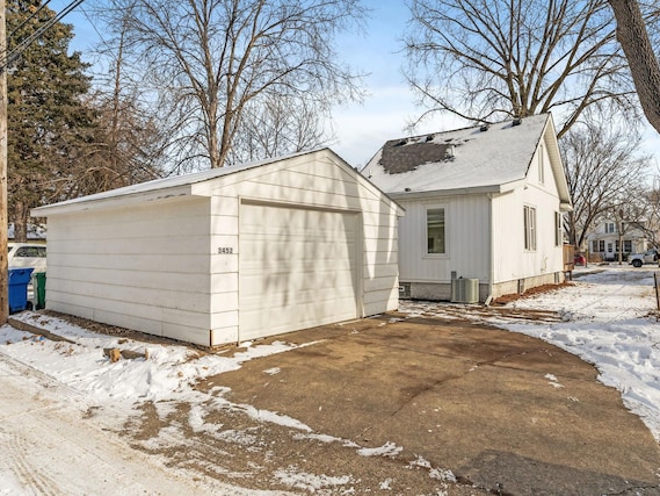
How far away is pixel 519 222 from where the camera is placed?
507 inches

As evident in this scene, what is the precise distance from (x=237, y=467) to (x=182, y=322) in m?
3.74

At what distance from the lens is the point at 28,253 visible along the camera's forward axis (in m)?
15.9

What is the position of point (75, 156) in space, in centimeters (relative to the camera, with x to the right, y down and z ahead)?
(-1237, -447, 2145)

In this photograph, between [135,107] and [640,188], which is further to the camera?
[640,188]

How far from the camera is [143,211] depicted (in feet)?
23.8

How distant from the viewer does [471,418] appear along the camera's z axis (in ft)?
12.4

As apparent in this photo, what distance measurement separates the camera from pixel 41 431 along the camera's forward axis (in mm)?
3842

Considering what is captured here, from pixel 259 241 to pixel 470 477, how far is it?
483 centimetres

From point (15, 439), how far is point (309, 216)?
5132 millimetres

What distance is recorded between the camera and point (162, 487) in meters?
2.84

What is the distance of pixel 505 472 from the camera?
2.87 m

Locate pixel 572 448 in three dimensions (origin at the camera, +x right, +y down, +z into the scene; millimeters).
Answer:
(1814, 1501, 3160)

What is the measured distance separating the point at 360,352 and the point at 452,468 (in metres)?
3.24

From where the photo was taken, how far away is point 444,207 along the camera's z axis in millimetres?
11804

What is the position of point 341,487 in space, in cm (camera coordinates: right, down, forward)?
(8, 153, 276)

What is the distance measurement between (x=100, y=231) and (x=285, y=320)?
13.3ft

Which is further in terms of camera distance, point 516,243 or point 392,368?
point 516,243

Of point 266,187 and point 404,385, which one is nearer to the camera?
point 404,385

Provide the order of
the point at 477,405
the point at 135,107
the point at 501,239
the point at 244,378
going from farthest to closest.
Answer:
the point at 135,107 > the point at 501,239 > the point at 244,378 > the point at 477,405

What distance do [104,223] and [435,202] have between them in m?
8.14

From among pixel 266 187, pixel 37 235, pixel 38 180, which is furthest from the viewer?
pixel 37 235

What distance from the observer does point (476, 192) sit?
11.0m
